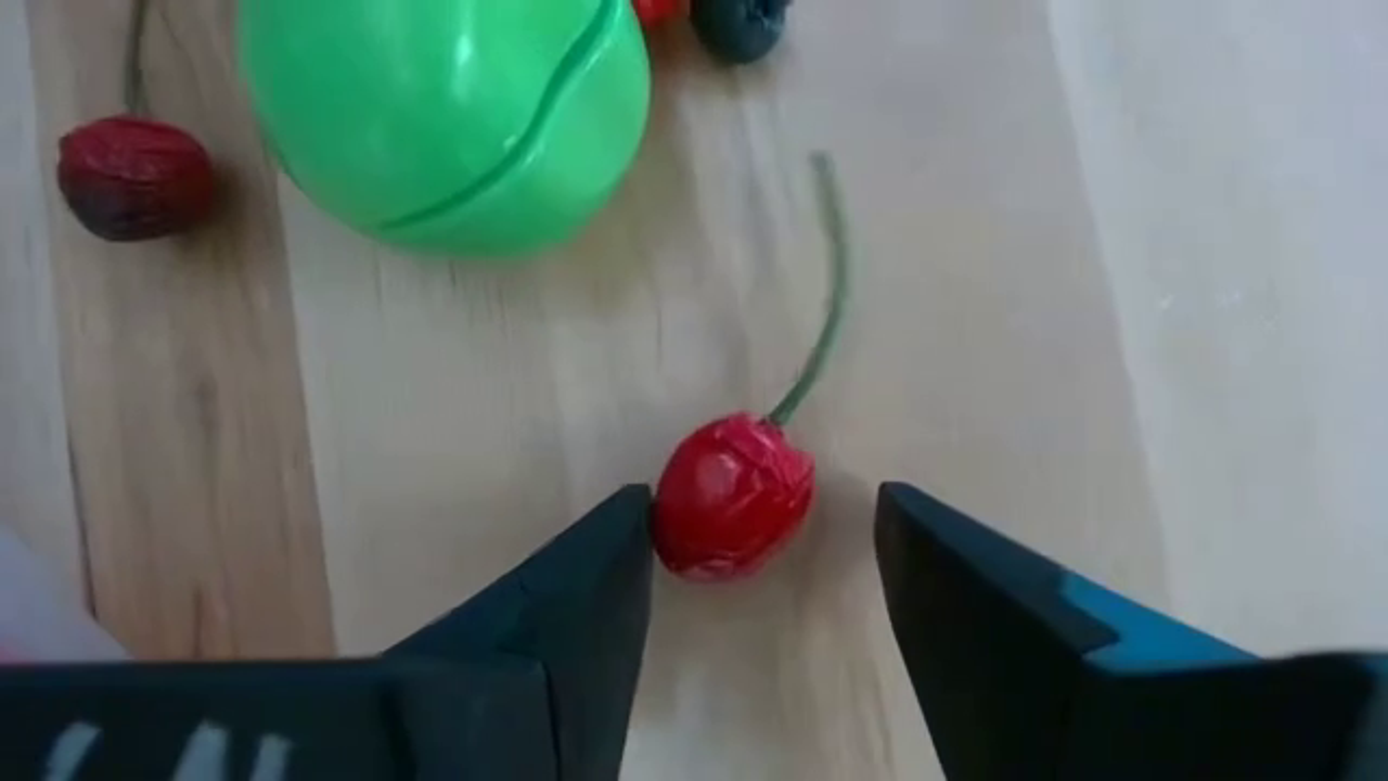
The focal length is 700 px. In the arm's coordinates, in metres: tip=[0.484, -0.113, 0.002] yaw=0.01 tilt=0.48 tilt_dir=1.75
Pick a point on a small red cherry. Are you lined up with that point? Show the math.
Small red cherry: at (734, 497)
Spot straight below the gripper: (771, 513)
Offset right in the image ≈ -0.005 m
Offset up in the image ≈ 0.003 m
Image right, in the arm's axes = (cos(yaw), sin(yaw)) = (cos(0.01), sin(0.01)) = (1.000, 0.010)
Image up, in the arm's axes = (-sin(yaw), cos(yaw)) = (-0.010, 1.000)
Move = offset right × image right + offset up × image up = -0.005 × (1.000, 0.010) + 0.003 × (-0.010, 1.000) = (-0.005, 0.003) m
Goal = tip + move = (0.484, -0.113) + (-0.005, 0.003) = (0.479, -0.110) m
Length of the move = √((-0.005)² + 0.003²) = 0.006 m
Lined up (within 0.02 m)? 0.006 < 0.02, so yes
